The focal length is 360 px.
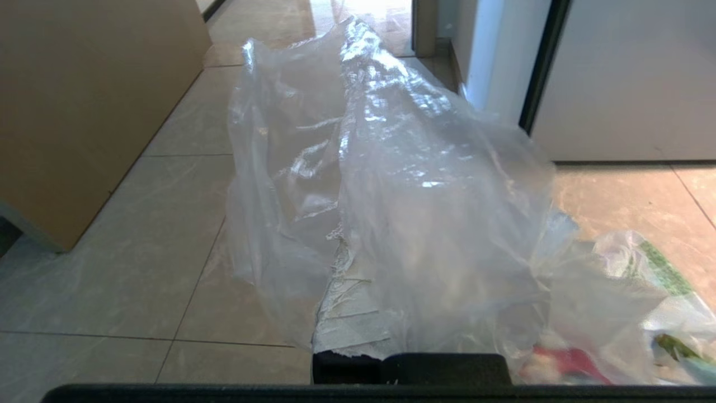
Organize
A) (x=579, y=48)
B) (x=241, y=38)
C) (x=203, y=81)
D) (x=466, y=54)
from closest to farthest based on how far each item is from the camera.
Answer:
(x=579, y=48) < (x=466, y=54) < (x=203, y=81) < (x=241, y=38)

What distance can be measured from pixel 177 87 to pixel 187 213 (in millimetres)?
674

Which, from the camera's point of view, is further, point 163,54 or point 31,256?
point 163,54

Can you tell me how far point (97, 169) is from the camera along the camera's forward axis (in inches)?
41.35

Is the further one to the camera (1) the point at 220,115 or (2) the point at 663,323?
(1) the point at 220,115

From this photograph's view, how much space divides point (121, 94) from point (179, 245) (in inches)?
22.41

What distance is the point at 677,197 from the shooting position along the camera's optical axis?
0.91 meters

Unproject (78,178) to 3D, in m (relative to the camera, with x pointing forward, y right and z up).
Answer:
(0.984, -0.774, 0.066)

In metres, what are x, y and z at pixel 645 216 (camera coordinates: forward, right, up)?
(0.874, 0.701, -0.035)

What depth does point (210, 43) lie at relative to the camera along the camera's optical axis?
178.2 cm

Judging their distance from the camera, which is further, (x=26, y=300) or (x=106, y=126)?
(x=106, y=126)

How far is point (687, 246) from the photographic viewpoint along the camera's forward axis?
81.0 cm

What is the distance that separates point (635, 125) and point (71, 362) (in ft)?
4.66

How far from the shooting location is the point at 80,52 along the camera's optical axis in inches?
39.20

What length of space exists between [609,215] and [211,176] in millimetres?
1117

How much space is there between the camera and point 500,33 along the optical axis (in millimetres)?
808

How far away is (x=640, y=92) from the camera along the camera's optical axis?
0.83m

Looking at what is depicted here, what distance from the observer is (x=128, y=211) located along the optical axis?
3.473 feet

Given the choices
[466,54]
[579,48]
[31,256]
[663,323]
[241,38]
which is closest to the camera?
[663,323]

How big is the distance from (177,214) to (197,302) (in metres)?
0.32

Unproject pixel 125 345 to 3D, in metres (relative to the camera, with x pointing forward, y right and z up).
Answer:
(0.777, -0.509, -0.311)

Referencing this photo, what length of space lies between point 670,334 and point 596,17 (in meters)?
0.61

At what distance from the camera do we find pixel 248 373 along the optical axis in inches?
28.05
